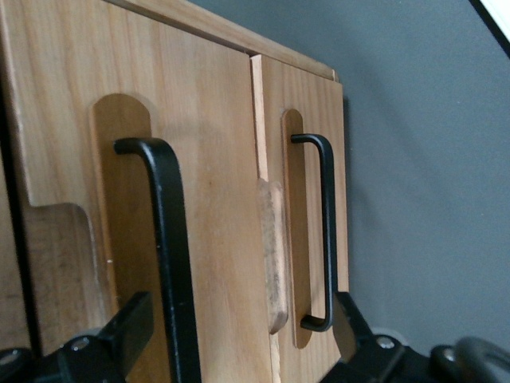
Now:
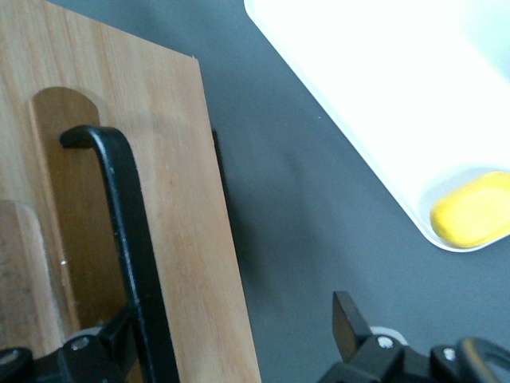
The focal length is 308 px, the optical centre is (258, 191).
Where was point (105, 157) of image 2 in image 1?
moved
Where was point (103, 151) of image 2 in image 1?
moved
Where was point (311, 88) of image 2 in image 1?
out of view
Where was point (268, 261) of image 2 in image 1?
[397, 265]
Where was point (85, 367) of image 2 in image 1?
on the gripper
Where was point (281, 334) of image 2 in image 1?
hidden
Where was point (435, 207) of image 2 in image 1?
out of view
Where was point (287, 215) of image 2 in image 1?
[438, 216]
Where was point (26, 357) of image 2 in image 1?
on the gripper
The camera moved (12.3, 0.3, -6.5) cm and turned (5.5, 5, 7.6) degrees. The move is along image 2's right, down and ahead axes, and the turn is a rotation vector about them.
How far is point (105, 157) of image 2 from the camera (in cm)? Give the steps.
Match in image 1: it moved, so can't triangulate
Depth by eye ≈ 11.5 cm
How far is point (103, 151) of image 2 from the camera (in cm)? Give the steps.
Match in image 1: it moved, so can't triangulate
Depth by eye ≈ 11.6 cm
